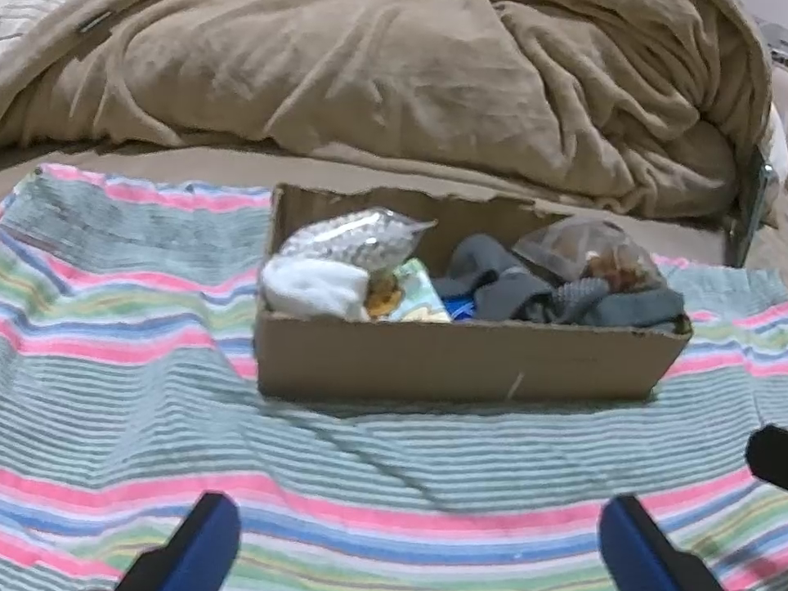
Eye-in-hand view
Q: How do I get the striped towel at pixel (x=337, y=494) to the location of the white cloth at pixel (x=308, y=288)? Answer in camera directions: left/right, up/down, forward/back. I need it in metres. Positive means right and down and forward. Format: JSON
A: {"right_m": -0.010, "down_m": -0.098, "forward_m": -0.019}
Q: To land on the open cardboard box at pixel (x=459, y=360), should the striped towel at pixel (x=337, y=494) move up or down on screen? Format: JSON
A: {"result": "up"}
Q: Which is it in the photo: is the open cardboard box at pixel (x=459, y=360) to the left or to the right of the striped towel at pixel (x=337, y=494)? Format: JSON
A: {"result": "right"}
